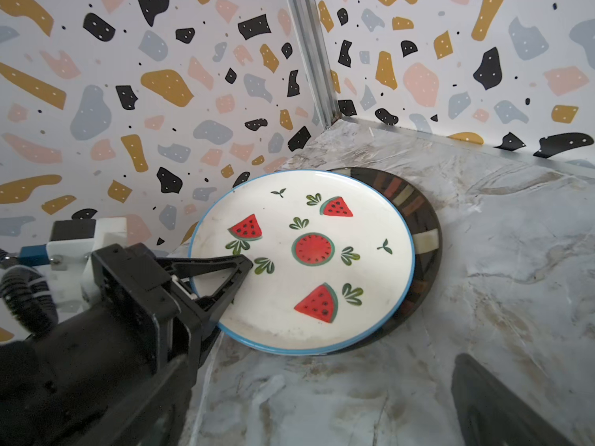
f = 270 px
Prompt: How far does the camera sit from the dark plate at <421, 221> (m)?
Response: 0.26

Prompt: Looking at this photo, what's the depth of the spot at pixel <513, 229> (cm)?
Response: 24

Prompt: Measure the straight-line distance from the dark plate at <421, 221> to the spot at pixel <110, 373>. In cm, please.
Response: 26

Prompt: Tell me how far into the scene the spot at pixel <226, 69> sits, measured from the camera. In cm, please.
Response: 43

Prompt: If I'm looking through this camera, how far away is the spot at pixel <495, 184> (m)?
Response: 0.28

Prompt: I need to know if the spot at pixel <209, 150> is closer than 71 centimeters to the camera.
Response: yes

